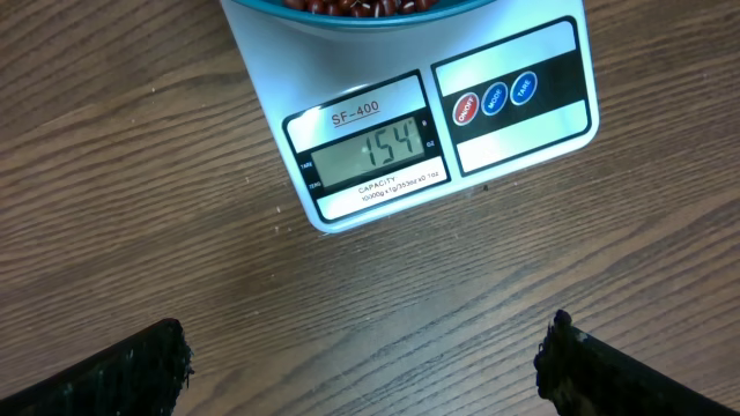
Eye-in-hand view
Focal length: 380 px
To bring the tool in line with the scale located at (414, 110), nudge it right.
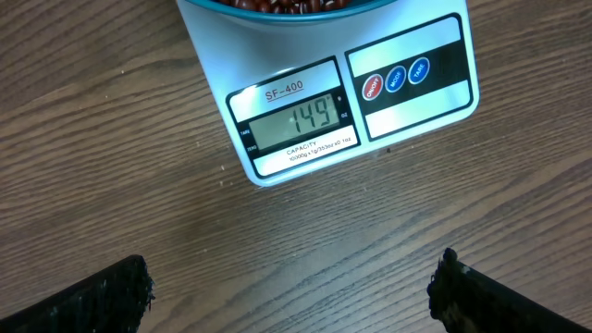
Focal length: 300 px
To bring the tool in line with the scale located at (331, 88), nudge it right.
